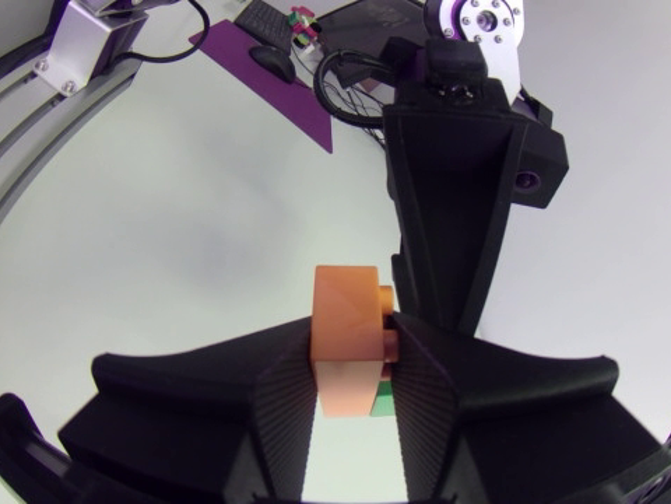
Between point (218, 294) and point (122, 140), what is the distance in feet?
0.554

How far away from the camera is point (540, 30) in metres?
0.787

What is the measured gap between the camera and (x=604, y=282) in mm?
546

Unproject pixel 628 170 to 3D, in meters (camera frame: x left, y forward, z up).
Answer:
(-0.761, 0.544, 0.205)

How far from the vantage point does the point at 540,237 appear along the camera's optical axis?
2.346 ft

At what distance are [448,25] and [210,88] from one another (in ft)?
1.153

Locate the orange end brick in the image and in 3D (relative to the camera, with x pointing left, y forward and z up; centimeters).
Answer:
(348,329), at (-0.4, 10.1, -2.5)

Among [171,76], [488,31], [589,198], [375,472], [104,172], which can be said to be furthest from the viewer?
[589,198]

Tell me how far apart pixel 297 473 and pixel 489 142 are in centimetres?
13.0

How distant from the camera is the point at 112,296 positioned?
175mm

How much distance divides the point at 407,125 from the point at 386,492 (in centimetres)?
32.5

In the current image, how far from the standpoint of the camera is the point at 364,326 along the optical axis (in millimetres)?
102

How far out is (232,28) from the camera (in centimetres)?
54.0

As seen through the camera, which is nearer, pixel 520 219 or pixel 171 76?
pixel 171 76

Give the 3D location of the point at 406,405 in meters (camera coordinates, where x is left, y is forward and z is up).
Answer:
(-0.020, 0.086, -0.046)

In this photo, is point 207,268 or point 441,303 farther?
point 207,268

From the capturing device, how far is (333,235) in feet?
1.442

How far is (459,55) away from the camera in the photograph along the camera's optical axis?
0.279ft
